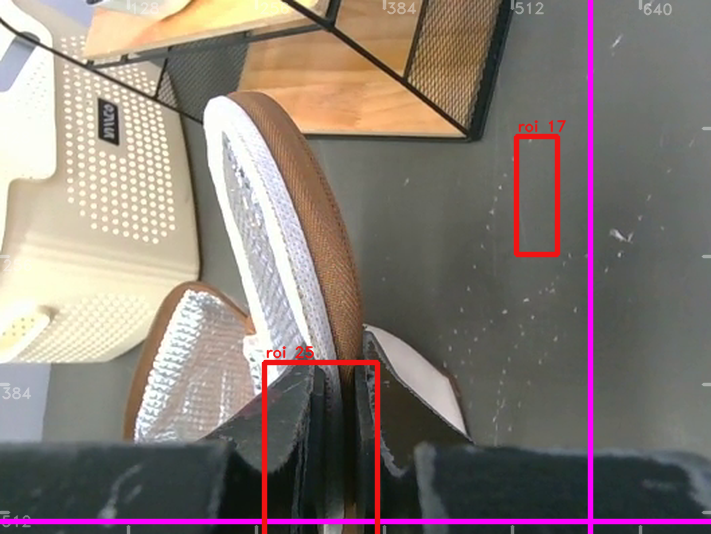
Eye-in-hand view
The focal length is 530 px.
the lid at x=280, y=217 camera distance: 119mm
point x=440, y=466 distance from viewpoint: 33mm
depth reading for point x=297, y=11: 246mm
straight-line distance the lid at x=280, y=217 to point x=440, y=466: 92mm
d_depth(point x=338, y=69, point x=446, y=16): 69mm
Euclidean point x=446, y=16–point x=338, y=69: 109mm
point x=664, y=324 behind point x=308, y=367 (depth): 170mm
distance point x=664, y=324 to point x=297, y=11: 249mm
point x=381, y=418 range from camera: 85mm
